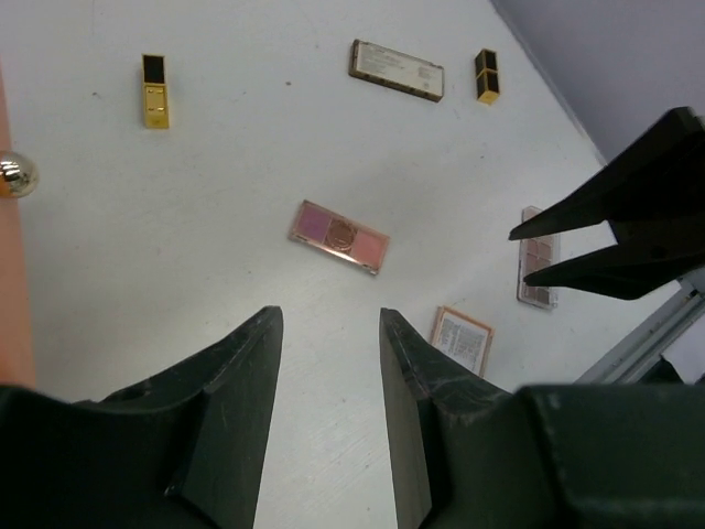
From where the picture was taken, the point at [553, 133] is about 63.0 cm away.
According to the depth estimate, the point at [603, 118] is 67.0 cm from the camera.
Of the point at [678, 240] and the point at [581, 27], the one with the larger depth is the point at [581, 27].
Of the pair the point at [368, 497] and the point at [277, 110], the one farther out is the point at [277, 110].
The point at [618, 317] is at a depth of 56.6 cm.
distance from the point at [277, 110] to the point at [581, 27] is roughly 49.0 cm
